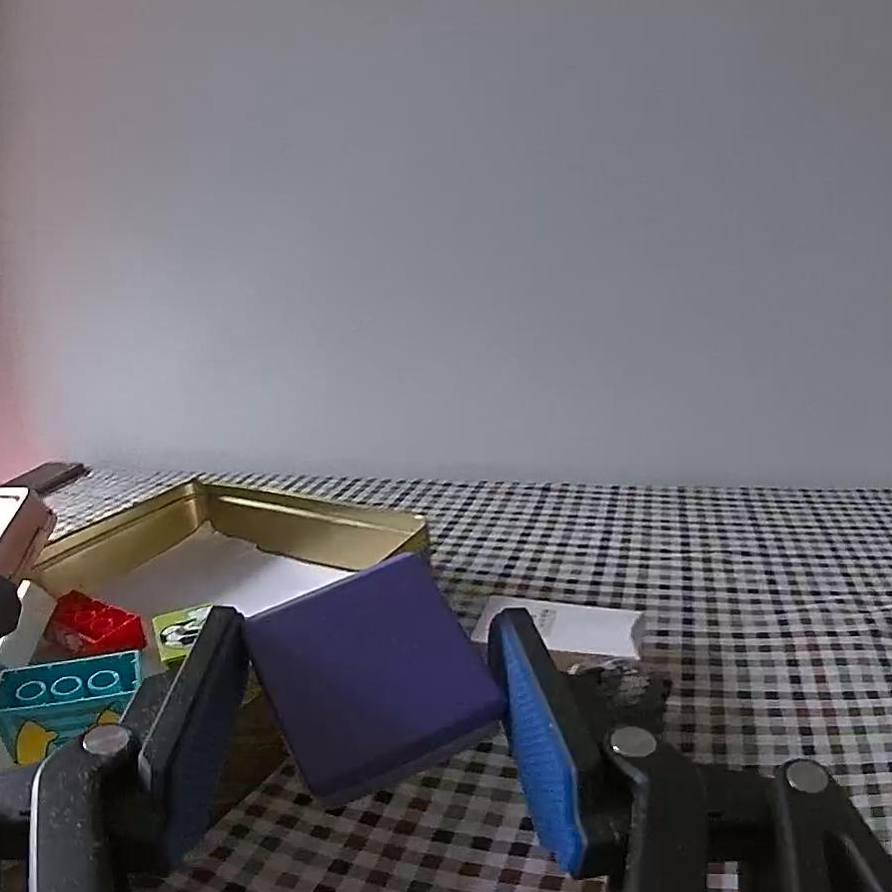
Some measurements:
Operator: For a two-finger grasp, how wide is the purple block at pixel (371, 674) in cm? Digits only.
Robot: 3.6
